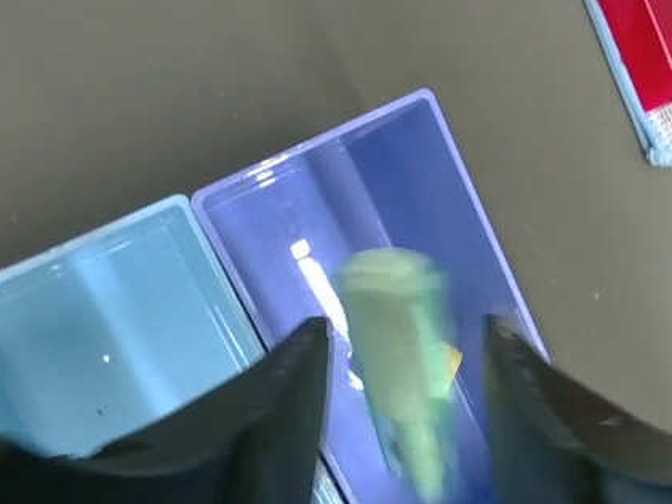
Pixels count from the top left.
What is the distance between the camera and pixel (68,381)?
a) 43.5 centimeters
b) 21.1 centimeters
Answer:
b)
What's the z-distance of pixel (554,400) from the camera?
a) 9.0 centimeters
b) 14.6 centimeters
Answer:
a)
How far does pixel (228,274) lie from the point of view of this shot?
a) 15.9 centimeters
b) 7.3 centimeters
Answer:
a)
